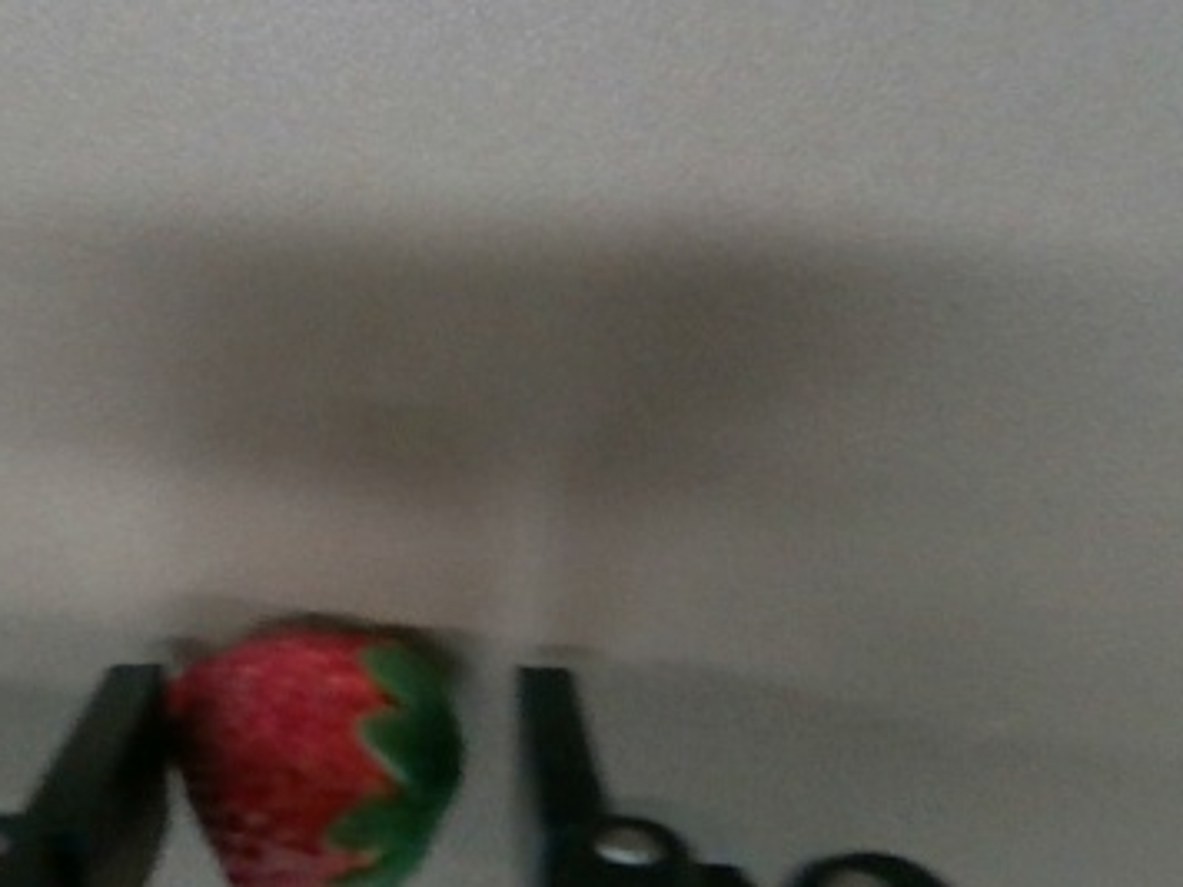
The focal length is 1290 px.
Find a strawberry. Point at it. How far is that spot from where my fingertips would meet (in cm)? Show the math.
Where the fingertips would meet: at (338, 740), depth ≈ 16.4 cm
Strawberry: at (317, 735), depth ≈ 14.9 cm
Ahead = object depth - fingertip depth = 14.9 - 16.4 = -1.5 cm
Right of the fingertips ≈ -0.1 cm
Down from the fingertips ≈ -0.6 cm
Total distance = sqrt(ahead^2 + right^2 + down^2) = sqrt((-1.5)^2 + (-0.1)^2 + (-0.6)^2) = 1.6 cm
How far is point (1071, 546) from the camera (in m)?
0.159
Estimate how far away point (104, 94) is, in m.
0.152
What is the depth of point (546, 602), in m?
0.162
